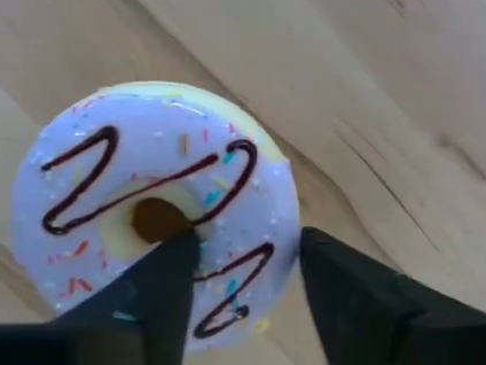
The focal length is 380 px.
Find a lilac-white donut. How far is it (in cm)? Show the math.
Location: (84, 197)
Opposite edges: (18, 169), (298, 250)
Size in pixels = √((298 - 18)² + (250 - 169)²) = 291 px
Physical size ≈ 7.9 cm
Distance = focal length × physical size / size in pixels = 380 × 7.9 / 291 = 10.3 cm
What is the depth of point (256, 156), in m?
0.097
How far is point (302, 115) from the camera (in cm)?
12.0
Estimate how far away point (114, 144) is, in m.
0.095
